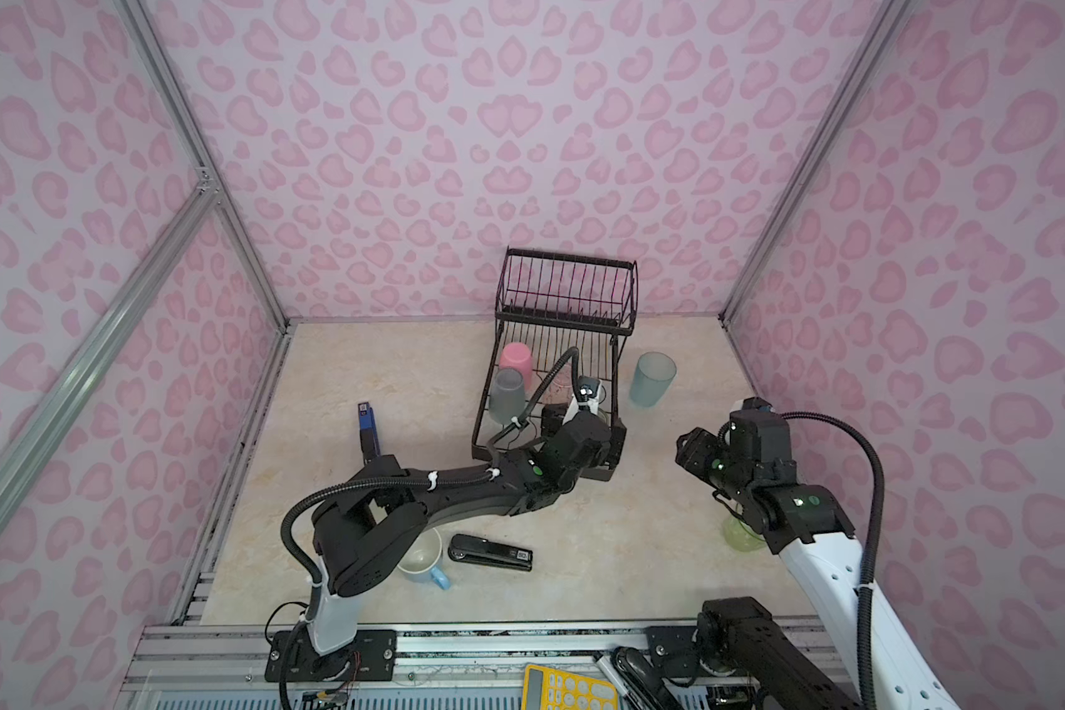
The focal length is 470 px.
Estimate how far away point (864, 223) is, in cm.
84.3
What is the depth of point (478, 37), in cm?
79.4
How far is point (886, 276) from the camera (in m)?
0.800
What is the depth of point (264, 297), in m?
1.183
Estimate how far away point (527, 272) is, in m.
1.226
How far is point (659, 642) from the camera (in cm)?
75.3
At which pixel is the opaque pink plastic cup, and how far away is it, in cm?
(517, 355), 98.9 cm
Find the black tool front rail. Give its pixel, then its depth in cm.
(642, 682), 67.9 cm
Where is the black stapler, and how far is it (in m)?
(463, 547), 0.806 m
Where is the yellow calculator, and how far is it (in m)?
(539, 682), 0.709 m
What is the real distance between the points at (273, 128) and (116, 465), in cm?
65.0
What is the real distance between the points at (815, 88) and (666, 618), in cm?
97.4
